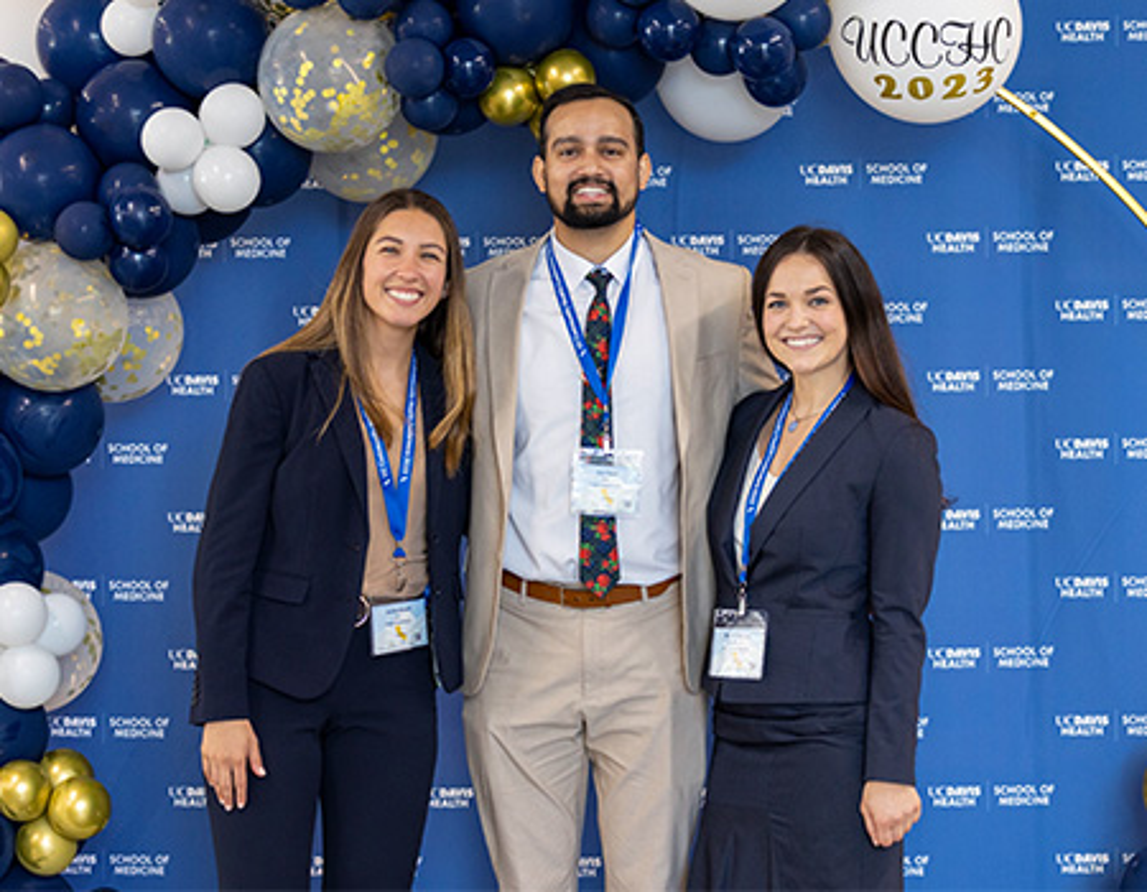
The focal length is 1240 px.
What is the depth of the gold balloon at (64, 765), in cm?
288.5
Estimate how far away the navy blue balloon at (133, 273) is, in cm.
271.5
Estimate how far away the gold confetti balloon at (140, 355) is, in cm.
300.0
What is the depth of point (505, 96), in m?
2.799
